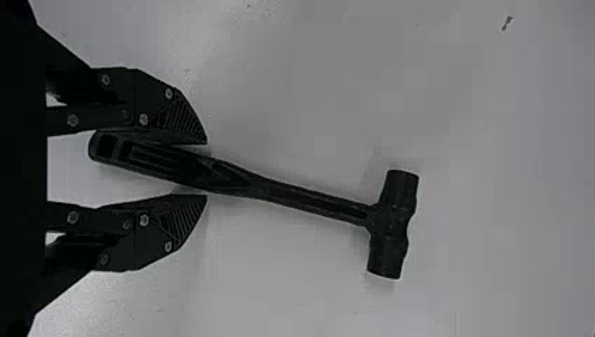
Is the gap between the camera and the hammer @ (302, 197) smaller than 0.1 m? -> No.
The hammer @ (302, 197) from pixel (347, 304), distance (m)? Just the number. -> 0.081
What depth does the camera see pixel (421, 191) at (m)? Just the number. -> 0.225
